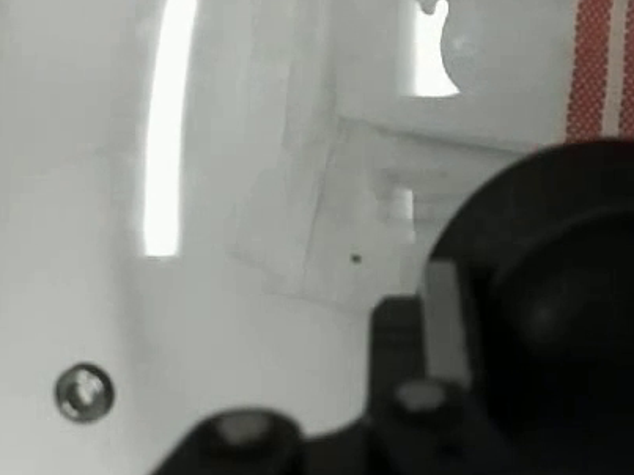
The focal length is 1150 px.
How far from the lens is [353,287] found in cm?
33.5

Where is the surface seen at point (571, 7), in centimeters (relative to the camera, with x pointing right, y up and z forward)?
(6.9, 6.3, 30.8)

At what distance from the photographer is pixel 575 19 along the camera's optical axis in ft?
1.013

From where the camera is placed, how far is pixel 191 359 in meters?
0.350

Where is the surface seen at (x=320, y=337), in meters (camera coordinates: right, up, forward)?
(0.001, -0.029, 0.341)

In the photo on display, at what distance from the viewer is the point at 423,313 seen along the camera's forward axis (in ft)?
0.496

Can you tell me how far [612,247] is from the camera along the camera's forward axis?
15.5 centimetres

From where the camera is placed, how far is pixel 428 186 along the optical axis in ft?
1.056

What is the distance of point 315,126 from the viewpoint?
32.9 cm

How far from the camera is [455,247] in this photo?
17.3 centimetres

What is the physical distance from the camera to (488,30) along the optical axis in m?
0.312
